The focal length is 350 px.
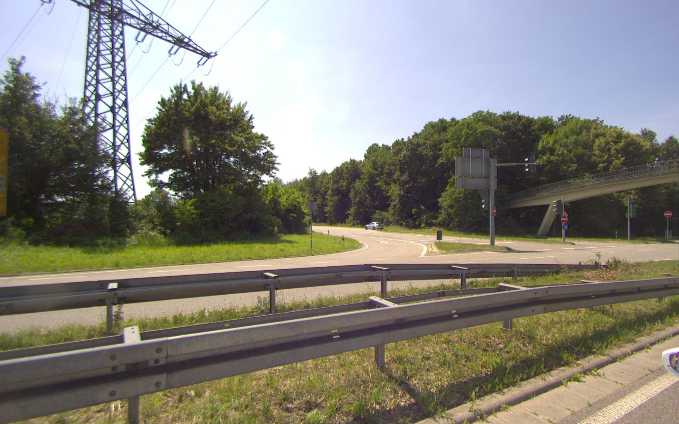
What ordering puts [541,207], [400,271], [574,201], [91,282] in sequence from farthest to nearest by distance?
1. [541,207]
2. [574,201]
3. [91,282]
4. [400,271]

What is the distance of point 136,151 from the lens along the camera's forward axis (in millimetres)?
26899

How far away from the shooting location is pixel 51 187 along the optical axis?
20667mm

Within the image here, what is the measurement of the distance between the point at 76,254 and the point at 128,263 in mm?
2533

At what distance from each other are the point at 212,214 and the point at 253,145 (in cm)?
711

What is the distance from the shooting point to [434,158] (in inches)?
2633

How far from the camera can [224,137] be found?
2494 cm

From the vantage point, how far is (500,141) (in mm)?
55021

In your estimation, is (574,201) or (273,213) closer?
(273,213)

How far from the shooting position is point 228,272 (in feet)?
35.6

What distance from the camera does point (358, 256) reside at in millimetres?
16453

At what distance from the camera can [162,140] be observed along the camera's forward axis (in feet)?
79.4

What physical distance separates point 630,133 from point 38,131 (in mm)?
66405

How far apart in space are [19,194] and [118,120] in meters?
10.1

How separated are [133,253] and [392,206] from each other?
65.1 metres

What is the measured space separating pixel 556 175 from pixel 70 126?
56.3 metres

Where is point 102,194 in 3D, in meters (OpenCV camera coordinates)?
(-14.86, -1.20, 21.56)

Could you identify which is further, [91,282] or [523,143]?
[523,143]

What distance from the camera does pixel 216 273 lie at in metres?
10.3

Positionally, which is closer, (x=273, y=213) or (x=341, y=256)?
(x=341, y=256)

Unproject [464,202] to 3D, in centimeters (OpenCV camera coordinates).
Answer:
(1918, -183, 5468)

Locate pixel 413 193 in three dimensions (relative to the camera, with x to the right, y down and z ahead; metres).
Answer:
(13.53, -3.85, 66.40)

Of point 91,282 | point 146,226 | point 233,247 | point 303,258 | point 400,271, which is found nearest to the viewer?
point 400,271
